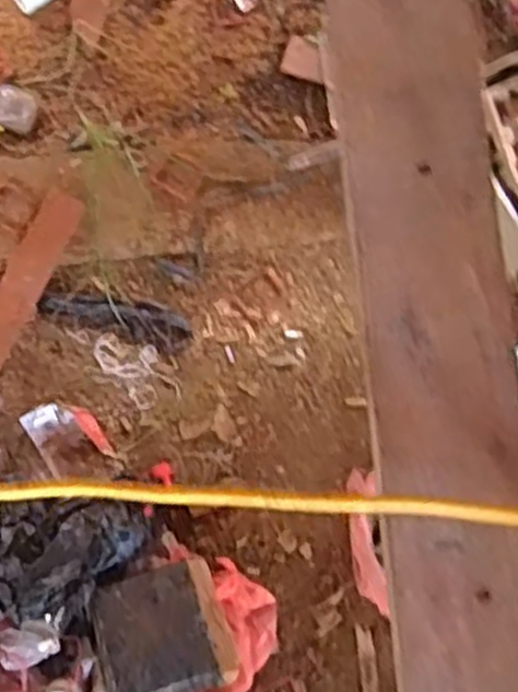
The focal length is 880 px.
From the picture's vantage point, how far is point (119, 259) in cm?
140.6

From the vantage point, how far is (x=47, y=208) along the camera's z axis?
55.17 inches

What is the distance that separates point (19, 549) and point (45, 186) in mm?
578

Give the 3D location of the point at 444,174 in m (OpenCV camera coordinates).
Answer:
(0.113, -0.107, 0.556)

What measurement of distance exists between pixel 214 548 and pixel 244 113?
0.71 metres

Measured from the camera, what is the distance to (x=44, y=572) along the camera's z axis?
1.22 meters

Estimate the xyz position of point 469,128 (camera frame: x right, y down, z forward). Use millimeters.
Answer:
(130, -137, 565)

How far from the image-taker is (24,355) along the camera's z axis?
1370 mm

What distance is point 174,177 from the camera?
1410 millimetres

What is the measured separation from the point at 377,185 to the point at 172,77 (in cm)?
101.2

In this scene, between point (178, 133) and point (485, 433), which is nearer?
point (485, 433)

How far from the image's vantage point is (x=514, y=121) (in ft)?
4.35

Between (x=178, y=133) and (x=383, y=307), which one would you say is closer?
(x=383, y=307)

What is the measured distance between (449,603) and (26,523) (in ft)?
2.88

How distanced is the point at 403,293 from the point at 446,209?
60 mm

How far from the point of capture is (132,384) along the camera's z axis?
4.541 feet

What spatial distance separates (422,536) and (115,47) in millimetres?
1168

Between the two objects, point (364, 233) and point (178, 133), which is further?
point (178, 133)

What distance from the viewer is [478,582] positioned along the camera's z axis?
1.707ft

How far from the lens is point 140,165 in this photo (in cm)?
141.6

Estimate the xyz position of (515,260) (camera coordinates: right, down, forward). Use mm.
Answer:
(376, -128, 1352)
